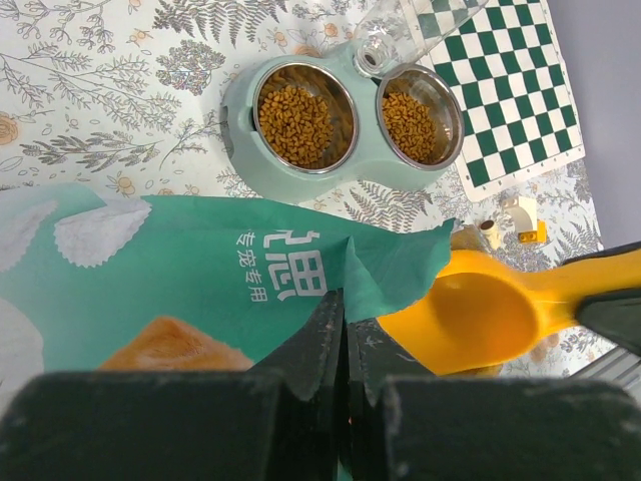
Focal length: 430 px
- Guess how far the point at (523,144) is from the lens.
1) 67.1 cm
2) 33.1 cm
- 1) 67.1 cm
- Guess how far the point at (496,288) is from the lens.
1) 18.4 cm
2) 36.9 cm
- 1) 18.4 cm
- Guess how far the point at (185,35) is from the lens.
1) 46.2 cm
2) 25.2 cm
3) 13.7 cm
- 1) 46.2 cm
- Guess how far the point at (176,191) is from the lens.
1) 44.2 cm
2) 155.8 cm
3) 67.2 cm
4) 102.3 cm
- 1) 44.2 cm
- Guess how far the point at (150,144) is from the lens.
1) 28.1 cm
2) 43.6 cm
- 2) 43.6 cm
